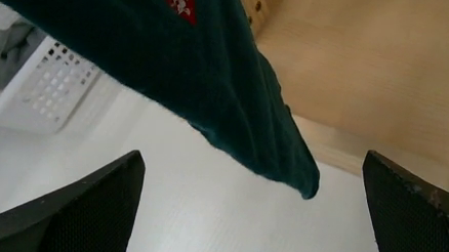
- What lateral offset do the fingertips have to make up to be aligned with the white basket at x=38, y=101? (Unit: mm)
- left 227 mm
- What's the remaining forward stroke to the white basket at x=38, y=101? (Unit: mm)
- 188 mm
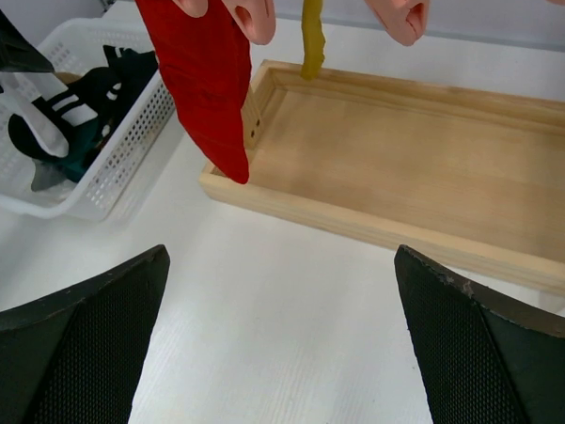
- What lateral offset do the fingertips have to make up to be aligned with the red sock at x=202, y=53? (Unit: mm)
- left 60 mm
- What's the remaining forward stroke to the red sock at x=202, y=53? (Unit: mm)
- 180 mm
